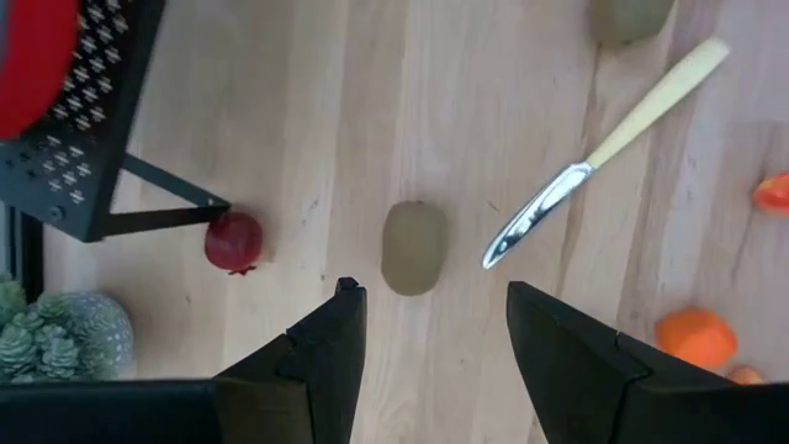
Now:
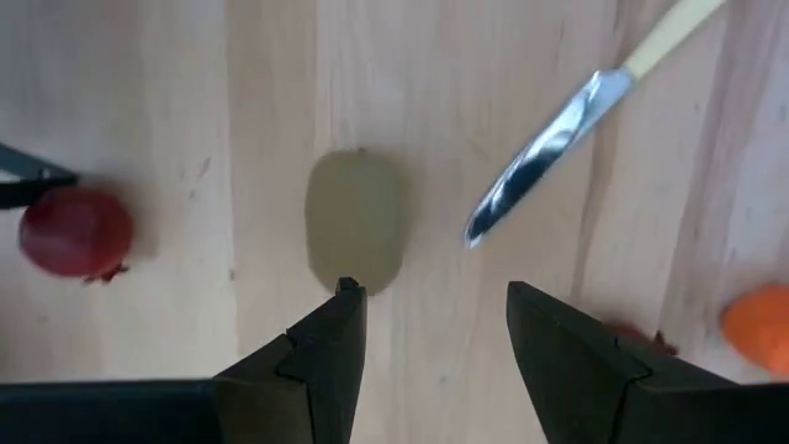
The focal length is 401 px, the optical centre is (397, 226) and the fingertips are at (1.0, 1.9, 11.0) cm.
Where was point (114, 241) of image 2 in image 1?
[255, 248]
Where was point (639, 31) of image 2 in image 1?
[598, 138]
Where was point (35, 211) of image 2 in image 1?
[215, 226]
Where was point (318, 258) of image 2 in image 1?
[387, 270]
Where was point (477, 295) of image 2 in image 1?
[489, 302]
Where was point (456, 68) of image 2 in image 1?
[482, 155]
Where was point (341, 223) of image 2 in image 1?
[405, 247]
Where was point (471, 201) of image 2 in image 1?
[487, 239]
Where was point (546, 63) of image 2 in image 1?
[539, 156]
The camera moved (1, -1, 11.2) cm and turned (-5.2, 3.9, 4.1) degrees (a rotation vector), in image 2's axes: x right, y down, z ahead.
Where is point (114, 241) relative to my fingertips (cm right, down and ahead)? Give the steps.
Match in image 1: (255, 248)
Lens distortion: small
Corrected for the turn = (255, 248) rotated by (5.2, -3.9, -4.1) degrees = (225, 223)
Parallax in x = 225 − 114 = 111 px
Pixels from centre = 225 − 397 = -172 px
Depth = (focal length × move right − pixels from centre × move ahead) ÷ parallax = (401 × 1 − (-172) × 11.2) ÷ 111 = (401 − (-1926.4)) ÷ 111 = 2327.4 ÷ 111 = 21.0 cm
Right of the camera ≈ -15.1 cm
Down from the camera ≈ 0.8 cm
Offset = (right, down, depth) − fingertips = (-15.1, 0.8, 21.0) − (1.0, 1.9, 11.0) = (-16.1, -1.1, 10.0) cm
Between the fingers? no
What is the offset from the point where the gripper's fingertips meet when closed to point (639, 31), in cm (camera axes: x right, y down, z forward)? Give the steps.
Match in image 1: (598, 138)
Lens distortion: small
Corrected for the turn = (598, 138) rotated by (5.2, -3.9, -4.1) degrees = (562, 89)
Parallax in x = 562 − 639 = -77 px
Pixels from centre = 562 − 397 = 165 px
Depth = (focal length × move right − pixels from centre × move ahead) ÷ parallax = (401 × 1 − 165 × 11.2) ÷ (-77) = (401 − 1848) ÷ (-77) = -1447 ÷ (-77) = 18.8 cm
Right of the camera ≈ 11.5 cm
Down from the camera ≈ -9.3 cm
Offset = (right, down, depth) − fingertips = (11.5, -9.3, 18.8) − (1.0, 1.9, 11.0) = (10.5, -11.2, 7.8) cm
Between the fingers? no
